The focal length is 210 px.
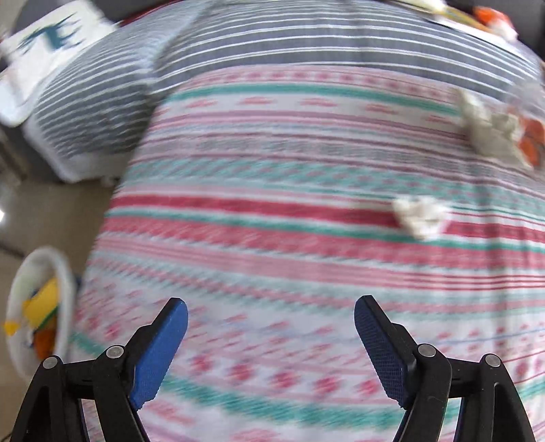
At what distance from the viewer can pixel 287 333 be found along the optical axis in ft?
0.500

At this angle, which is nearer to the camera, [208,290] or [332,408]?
[332,408]

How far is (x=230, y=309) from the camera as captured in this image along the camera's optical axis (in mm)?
165

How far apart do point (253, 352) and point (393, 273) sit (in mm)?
123

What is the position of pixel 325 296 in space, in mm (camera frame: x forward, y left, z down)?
(163, -41, 53)

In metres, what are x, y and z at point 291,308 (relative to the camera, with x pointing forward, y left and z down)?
(0.161, -0.015, 0.061)

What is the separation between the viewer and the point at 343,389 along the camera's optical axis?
127 mm

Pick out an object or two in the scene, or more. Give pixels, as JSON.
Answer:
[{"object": "bigger wad", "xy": [491, 132]}, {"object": "cloth", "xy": [273, 217]}]

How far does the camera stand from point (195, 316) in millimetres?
165

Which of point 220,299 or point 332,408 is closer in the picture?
point 332,408

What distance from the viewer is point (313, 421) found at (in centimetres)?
11.7

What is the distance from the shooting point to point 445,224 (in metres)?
0.173

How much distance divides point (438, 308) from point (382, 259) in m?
0.067

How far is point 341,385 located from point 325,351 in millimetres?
30

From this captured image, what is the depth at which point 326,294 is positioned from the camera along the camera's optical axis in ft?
0.535

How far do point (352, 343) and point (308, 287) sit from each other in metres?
0.055

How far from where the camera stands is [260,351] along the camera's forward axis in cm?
14.8
